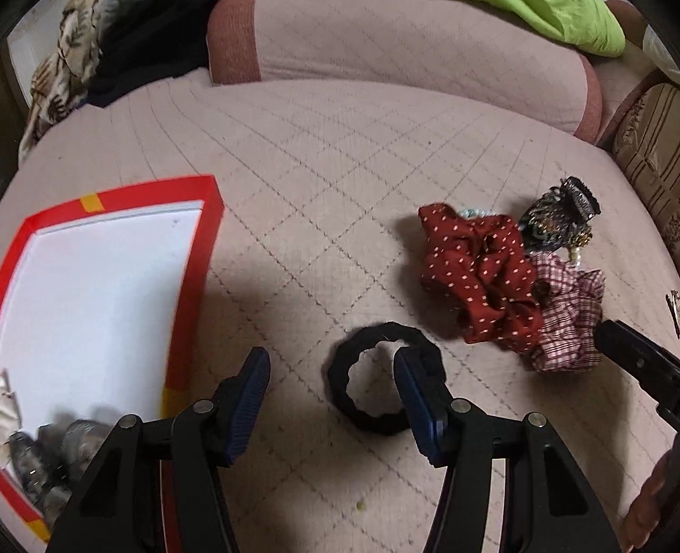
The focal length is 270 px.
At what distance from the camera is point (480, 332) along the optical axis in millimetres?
117

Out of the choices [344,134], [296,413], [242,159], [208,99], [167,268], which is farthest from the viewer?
[208,99]

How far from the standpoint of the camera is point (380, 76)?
334mm

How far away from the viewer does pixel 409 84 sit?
340mm

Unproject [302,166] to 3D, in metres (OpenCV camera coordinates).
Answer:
(-0.029, -0.086, 0.199)

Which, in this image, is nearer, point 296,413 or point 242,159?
point 296,413

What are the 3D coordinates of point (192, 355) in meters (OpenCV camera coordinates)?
(-0.077, 0.040, 0.122)

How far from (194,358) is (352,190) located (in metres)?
0.149

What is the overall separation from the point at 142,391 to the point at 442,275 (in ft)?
0.549

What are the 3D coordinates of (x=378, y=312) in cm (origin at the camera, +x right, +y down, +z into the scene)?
(2.1, 1.9, 14.4)

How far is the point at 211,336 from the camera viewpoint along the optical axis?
130 millimetres

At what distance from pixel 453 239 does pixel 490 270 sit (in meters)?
0.027

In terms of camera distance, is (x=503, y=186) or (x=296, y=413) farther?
(x=503, y=186)

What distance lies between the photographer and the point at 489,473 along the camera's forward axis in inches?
1.76

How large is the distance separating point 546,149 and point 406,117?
0.218 m

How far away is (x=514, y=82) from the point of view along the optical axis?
302mm

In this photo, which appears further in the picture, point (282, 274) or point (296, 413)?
point (282, 274)

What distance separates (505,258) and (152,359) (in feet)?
0.664

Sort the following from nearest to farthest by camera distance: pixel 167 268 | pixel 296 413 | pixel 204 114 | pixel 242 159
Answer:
pixel 296 413 → pixel 167 268 → pixel 242 159 → pixel 204 114

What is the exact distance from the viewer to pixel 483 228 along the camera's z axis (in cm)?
14.6

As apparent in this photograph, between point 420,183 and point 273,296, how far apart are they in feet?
0.458

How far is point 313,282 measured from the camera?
15.0cm

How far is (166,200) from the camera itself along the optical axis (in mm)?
156
